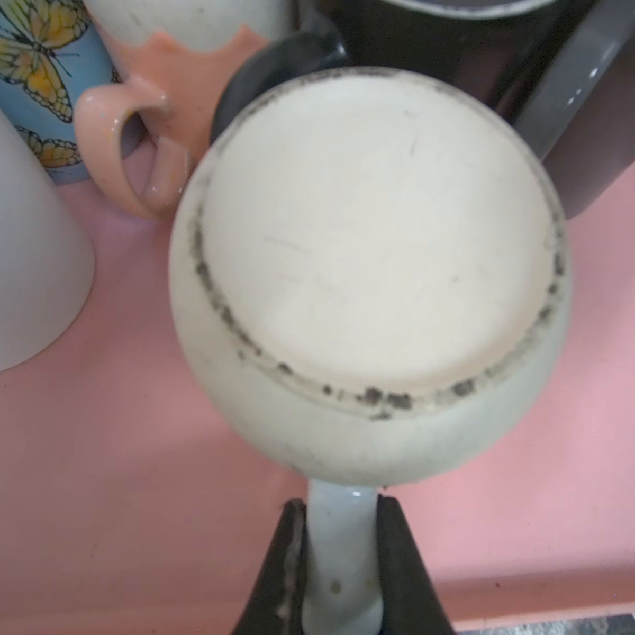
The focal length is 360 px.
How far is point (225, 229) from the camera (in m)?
0.062
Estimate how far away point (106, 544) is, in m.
0.124
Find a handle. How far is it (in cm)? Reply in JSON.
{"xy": [310, 51], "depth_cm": 9.5}
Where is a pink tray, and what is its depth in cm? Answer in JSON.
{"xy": [53, 497], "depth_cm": 12.8}
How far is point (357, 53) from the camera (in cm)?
9.4
